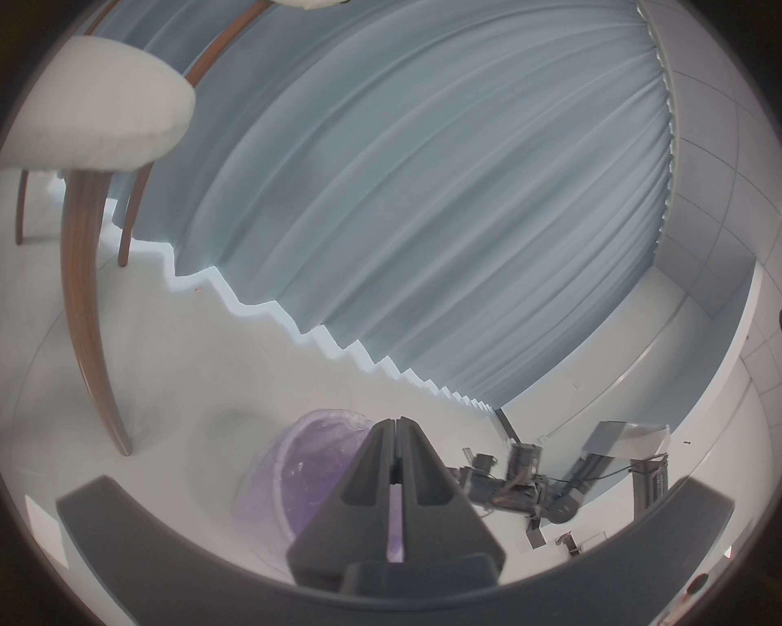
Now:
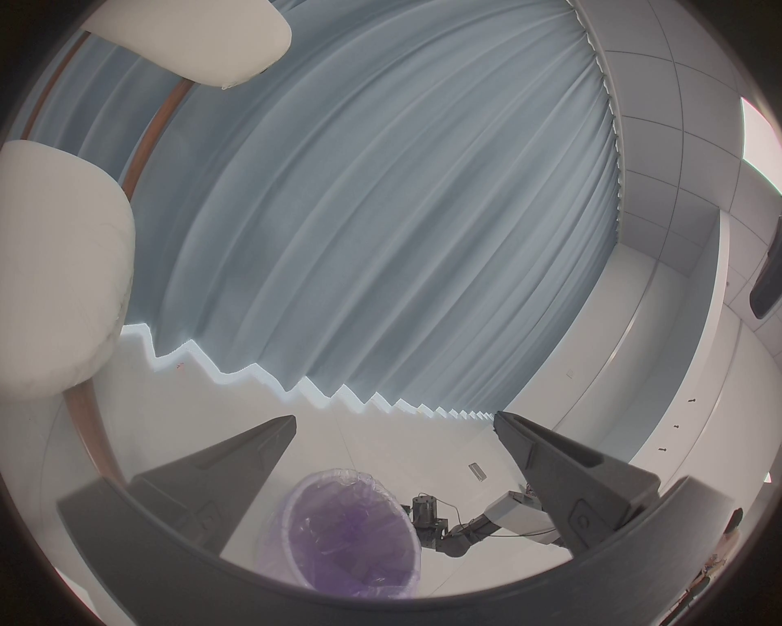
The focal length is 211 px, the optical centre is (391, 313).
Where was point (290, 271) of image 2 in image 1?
[330, 208]
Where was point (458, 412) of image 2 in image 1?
[461, 396]
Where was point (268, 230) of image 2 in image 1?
[315, 162]
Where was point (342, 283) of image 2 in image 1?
[380, 231]
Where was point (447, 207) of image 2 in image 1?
[498, 178]
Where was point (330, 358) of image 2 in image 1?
[351, 310]
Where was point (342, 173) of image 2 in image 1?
[401, 118]
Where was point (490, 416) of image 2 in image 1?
[490, 408]
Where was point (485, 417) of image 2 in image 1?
[485, 408]
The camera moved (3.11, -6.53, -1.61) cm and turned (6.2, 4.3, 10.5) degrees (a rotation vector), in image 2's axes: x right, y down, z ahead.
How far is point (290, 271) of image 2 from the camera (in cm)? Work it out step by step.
Same point in image 1: (330, 208)
Lens distortion: too large to triangulate
Depth by eye: about 51.0 cm
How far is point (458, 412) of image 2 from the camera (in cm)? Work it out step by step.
Same point in image 1: (461, 396)
Lens distortion: too large to triangulate
Depth by eye: about 156.0 cm
